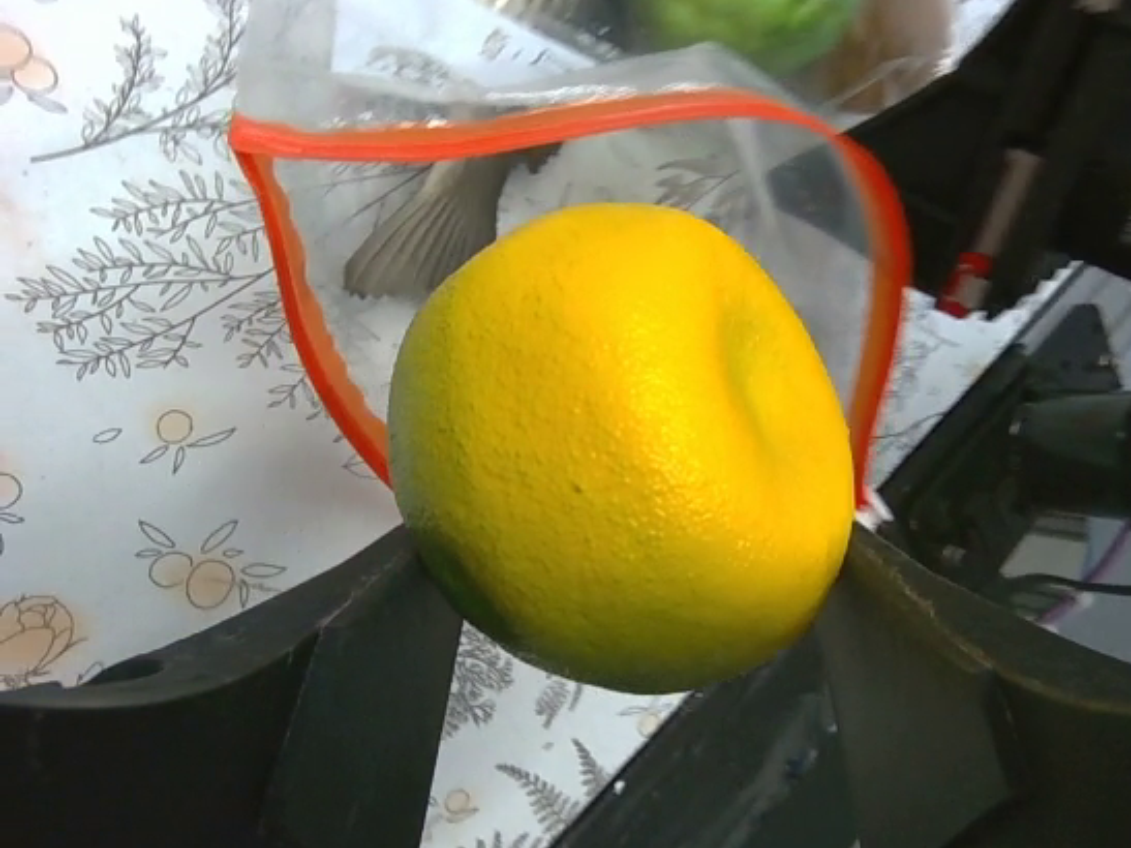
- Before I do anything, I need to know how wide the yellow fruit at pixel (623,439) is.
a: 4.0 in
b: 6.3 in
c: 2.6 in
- c: 2.6 in
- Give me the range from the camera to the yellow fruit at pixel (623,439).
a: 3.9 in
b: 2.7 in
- a: 3.9 in
